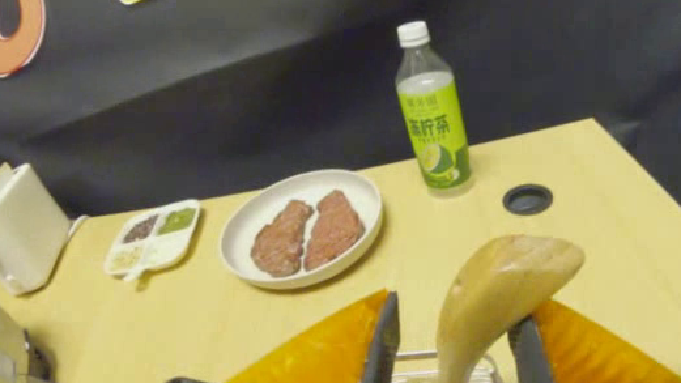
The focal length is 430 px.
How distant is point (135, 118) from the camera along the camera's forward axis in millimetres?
703

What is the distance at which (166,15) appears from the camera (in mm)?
610

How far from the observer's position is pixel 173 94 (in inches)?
26.60

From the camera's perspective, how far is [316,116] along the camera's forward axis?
0.692 m

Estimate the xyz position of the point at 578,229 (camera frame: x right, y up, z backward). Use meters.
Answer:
(0.215, -0.047, -0.343)

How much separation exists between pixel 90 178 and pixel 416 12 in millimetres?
737

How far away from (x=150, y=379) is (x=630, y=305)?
17.53 inches

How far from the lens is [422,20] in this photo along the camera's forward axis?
1.944 ft

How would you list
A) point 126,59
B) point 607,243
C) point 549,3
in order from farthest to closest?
point 126,59 > point 549,3 > point 607,243

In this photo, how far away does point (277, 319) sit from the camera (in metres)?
0.389

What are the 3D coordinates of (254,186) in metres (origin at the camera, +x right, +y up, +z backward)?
(-0.161, 0.007, -0.770)

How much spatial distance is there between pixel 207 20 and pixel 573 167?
1.957 feet

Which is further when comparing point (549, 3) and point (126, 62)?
point (126, 62)

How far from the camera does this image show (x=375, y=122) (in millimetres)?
692

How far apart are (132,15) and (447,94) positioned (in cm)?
57.4

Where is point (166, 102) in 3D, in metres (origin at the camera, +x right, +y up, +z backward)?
(-0.315, 0.160, -0.684)

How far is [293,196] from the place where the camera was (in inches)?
21.51

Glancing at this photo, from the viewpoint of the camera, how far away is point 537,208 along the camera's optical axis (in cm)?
39.0

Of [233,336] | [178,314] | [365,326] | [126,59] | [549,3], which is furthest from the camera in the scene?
[126,59]

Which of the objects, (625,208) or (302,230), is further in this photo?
(302,230)

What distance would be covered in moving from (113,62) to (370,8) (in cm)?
47.6

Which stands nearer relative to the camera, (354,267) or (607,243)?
(607,243)

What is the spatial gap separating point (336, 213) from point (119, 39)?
0.530 metres
